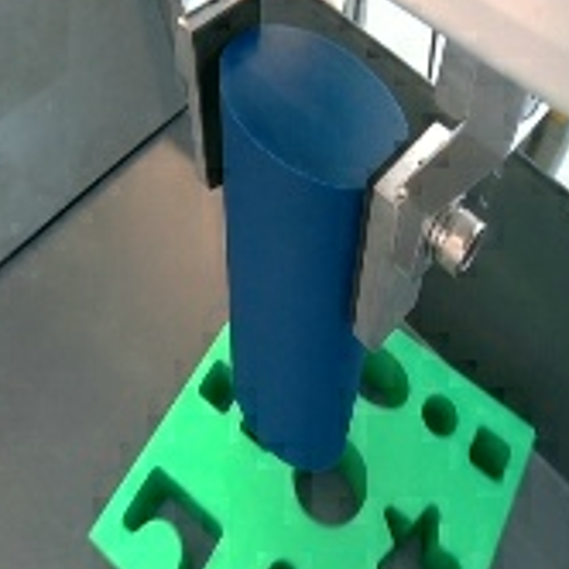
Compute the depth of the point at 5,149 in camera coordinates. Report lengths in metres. 0.503
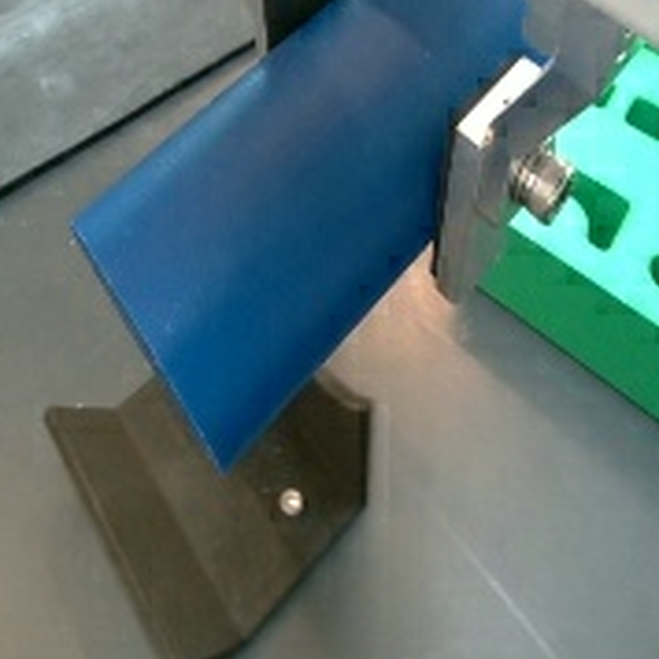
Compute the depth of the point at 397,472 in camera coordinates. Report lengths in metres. 0.305
